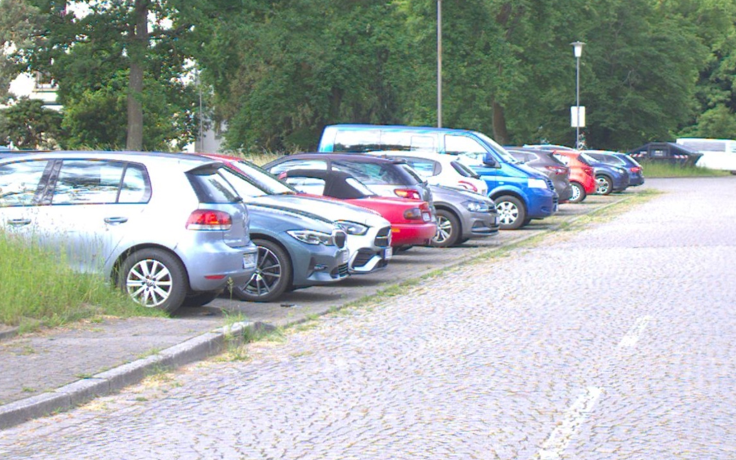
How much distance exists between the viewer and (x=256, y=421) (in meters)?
12.7

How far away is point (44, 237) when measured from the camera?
19692 millimetres

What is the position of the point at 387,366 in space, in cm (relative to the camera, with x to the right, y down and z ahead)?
(14, 97, 1586)

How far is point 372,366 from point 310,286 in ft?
20.8

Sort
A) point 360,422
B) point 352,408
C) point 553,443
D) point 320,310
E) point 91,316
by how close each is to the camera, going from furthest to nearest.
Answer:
point 320,310, point 91,316, point 352,408, point 360,422, point 553,443

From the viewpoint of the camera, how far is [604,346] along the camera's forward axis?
17.3 m

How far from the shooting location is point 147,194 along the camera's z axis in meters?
19.8

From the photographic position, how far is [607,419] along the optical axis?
1269 cm

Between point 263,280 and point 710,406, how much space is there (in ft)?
24.8

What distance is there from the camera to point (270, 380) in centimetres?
1510

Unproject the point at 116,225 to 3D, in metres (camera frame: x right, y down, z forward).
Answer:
(-2.23, -0.04, 19.60)

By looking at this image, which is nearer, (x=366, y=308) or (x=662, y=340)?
(x=662, y=340)

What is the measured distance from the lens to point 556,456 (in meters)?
11.1

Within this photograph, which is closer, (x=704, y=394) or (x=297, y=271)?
(x=704, y=394)

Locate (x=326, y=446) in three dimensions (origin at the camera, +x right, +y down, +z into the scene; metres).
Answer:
(-0.22, 1.12, 11.61)

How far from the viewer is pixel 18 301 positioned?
16.7m

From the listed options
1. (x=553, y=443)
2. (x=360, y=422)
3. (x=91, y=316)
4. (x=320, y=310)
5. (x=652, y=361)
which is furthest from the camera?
(x=320, y=310)

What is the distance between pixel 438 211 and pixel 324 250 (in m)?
7.71

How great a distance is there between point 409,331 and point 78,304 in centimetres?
294

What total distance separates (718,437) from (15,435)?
12.6ft

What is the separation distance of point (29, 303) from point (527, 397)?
4.59m

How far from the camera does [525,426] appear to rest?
12313 millimetres

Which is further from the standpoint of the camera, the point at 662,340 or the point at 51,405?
the point at 662,340
